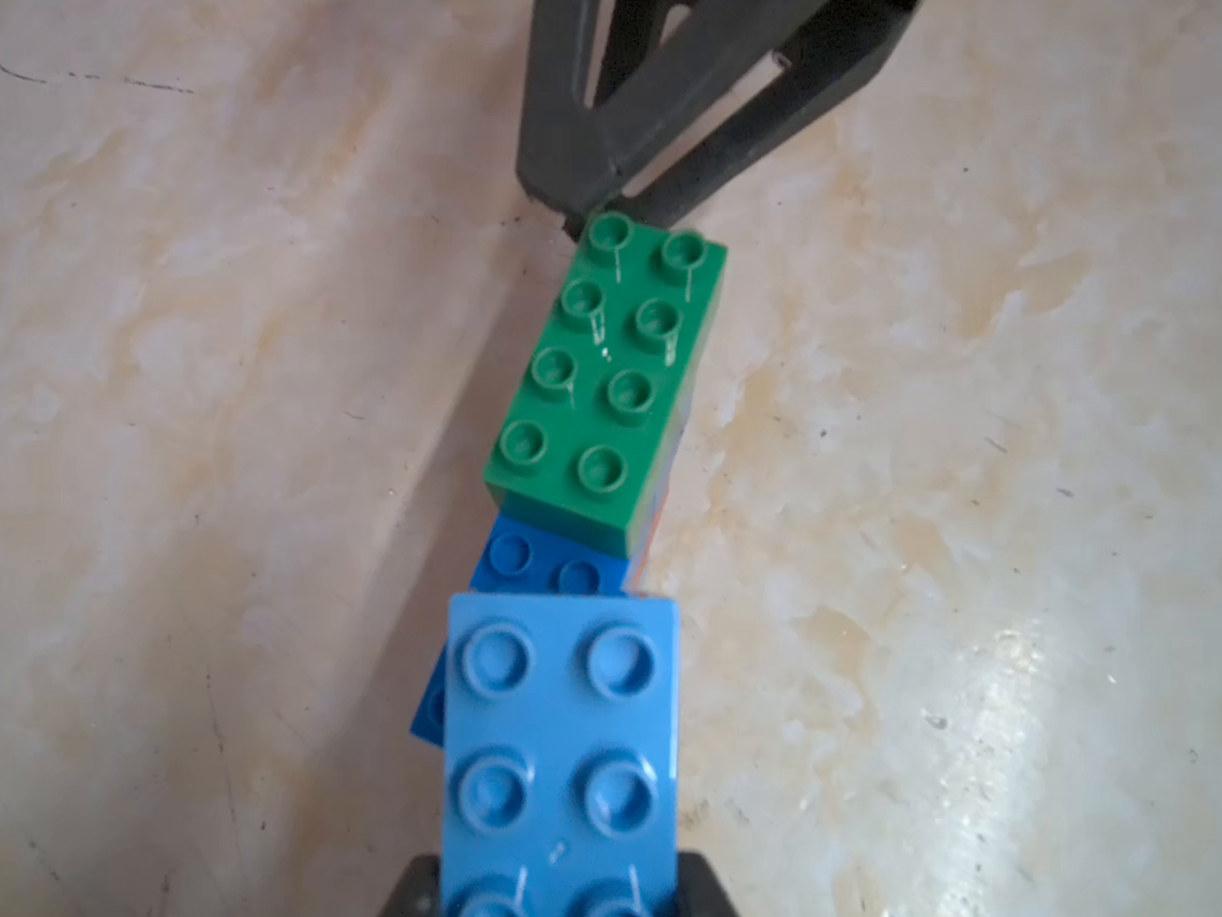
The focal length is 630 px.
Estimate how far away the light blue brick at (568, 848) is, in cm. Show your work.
Actual span ≈ 2.9 cm
Edge pixels: (442, 845), (675, 851)
Apparent span = √((675 − 442)² + (851 − 845)²) = 233 px
Depth = focal length × actual span / apparent span = 630 × 2.9 / 233 = 7.8 cm
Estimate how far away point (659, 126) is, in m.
0.105
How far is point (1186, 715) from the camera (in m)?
0.166
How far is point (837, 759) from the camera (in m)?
0.173
